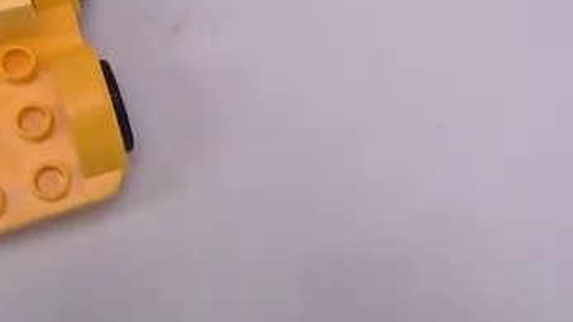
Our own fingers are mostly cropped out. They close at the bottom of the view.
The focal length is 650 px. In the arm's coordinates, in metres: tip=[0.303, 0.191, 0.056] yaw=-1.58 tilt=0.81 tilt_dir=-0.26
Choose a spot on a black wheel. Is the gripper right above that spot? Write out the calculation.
Black wheel: pixel (108, 73)
Spot straight below the gripper: (216, 312)
Gap right in the image ~ -0.033 m
Gap up in the image ~ 0.061 m
Image right, in the arm's axes = (cos(yaw), sin(yaw)) = (cos(-1.58), sin(-1.58)) = (-0.009, -1.000)
Image up, in the arm's axes = (-sin(yaw), cos(yaw)) = (1.000, -0.009)
Move = gap right * image right + gap up * image up = -0.033 * (-0.009, -1.000) + 0.061 * (1.000, -0.009) = (0.061, 0.032) m
Goal = tip + move = (0.303, 0.191) + (0.061, 0.032) = (0.364, 0.223) m
Distance to move = sqrt(0.061**2 + 0.032**2) = 0.069 m
Lined up (within 0.02 m)? 0.069 >= 0.02, so no
